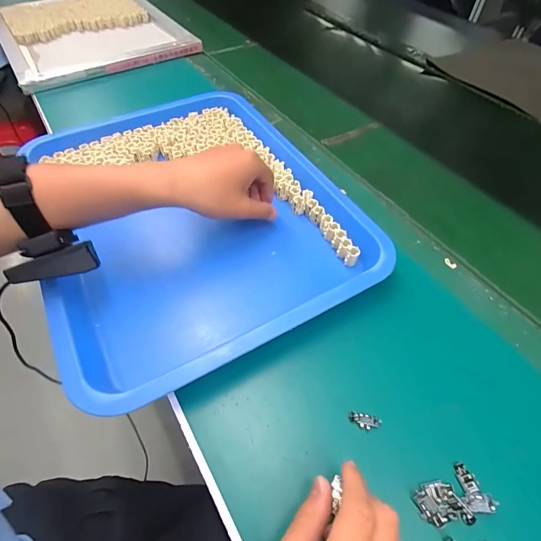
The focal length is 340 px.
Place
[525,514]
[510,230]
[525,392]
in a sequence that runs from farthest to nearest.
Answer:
[510,230] > [525,392] > [525,514]

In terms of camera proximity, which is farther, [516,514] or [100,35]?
[100,35]

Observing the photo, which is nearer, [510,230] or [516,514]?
[516,514]

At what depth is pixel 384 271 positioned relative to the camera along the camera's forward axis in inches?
13.75

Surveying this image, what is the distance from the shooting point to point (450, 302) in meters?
0.38

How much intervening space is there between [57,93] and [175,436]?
81.1 cm

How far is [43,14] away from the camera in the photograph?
2.910 feet

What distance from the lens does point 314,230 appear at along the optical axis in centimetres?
44.1

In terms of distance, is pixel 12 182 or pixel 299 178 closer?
pixel 12 182

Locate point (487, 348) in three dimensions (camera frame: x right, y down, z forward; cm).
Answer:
(22.2, 8.0, 34.9)

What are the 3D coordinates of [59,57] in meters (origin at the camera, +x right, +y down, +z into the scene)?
(-0.532, -0.536, 0.857)

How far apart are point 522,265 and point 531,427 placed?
0.679 feet

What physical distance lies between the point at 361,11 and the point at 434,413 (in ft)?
6.21

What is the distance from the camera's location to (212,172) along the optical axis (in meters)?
0.32

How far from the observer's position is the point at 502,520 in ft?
0.94

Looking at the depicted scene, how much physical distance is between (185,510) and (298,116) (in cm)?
67.8

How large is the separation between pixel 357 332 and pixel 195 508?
11.09 inches

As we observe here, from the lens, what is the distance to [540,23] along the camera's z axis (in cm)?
175.7

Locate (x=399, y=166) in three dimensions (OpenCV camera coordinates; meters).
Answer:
(0.209, -0.168, 0.550)

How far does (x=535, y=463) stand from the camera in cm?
29.9

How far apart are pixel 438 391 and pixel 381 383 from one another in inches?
2.21

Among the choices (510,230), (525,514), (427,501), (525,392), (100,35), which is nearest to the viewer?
(427,501)

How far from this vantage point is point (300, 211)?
44.3 cm
